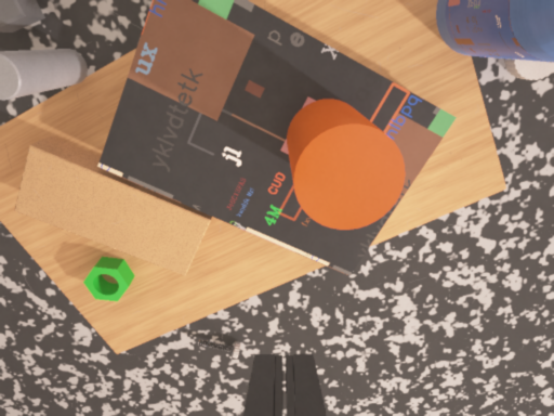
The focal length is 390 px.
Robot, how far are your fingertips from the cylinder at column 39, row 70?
20.4 cm away.
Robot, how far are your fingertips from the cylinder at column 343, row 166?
10.0 cm away.
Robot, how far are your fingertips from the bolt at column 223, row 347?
26.0 cm away.
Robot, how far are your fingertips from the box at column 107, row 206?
20.9 cm away.
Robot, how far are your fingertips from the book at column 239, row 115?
17.7 cm away.
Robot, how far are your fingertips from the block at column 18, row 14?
25.5 cm away.
